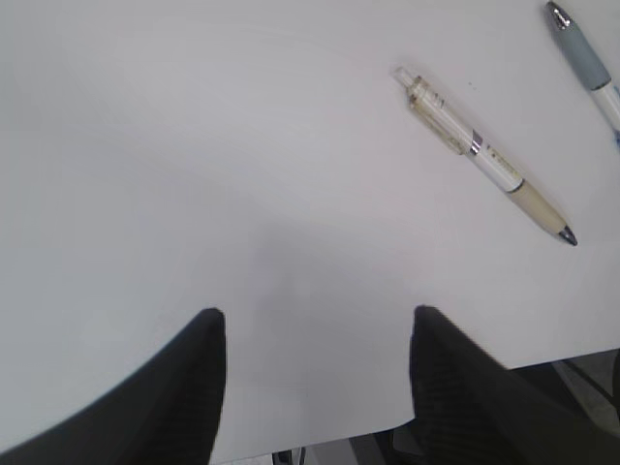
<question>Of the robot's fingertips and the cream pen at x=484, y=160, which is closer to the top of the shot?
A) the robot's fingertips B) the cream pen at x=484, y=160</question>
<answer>B)</answer>
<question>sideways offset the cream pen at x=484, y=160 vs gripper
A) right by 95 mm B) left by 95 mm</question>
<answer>A)</answer>
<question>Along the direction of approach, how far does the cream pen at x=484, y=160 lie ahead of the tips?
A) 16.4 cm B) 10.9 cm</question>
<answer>A)</answer>
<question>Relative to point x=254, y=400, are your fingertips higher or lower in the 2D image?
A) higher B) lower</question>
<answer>A)</answer>
